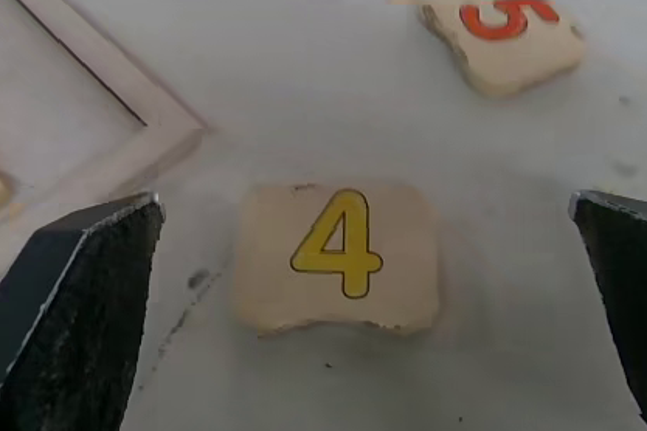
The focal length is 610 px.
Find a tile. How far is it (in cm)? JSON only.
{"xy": [340, 255], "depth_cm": 10.8}
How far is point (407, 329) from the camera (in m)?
0.101
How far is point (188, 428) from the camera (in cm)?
9.5
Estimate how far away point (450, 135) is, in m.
0.124
